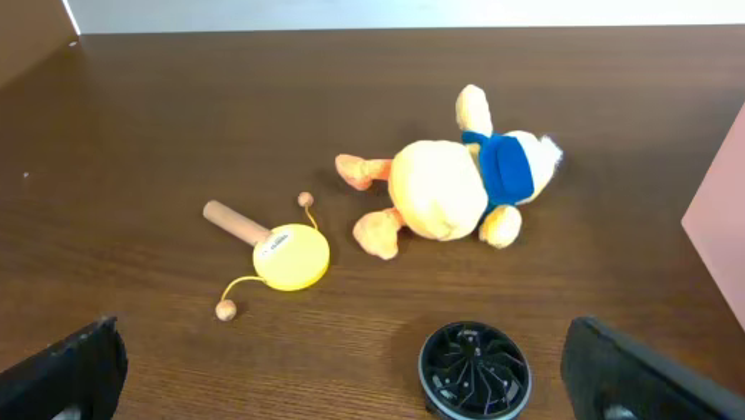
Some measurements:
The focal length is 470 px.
<question>If a laser dot intended for the rattle fell on the black ribbed wheel, would the dot be off to the right or left of where it should be?</question>
<answer>Right</answer>
<question>Putting the black ribbed wheel into the spot the rattle currently occupies means moving it which way in the image, left or right?</question>
<answer>Left</answer>
<question>If this photo were flipped upside down, would the rattle appear below the black ribbed wheel?</question>
<answer>Yes</answer>
